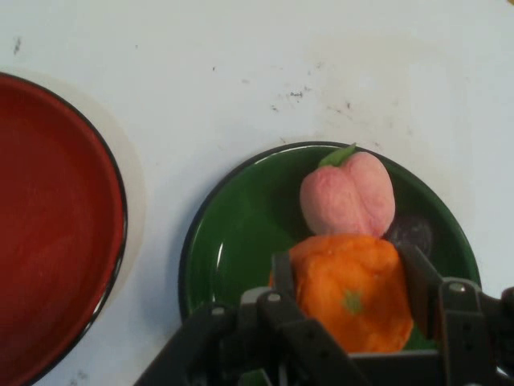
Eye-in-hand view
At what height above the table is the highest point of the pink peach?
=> 6.5 cm
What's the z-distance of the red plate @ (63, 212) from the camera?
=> 36.4 cm
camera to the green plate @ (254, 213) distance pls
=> 38.9 cm
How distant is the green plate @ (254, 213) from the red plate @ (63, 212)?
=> 14.4 cm
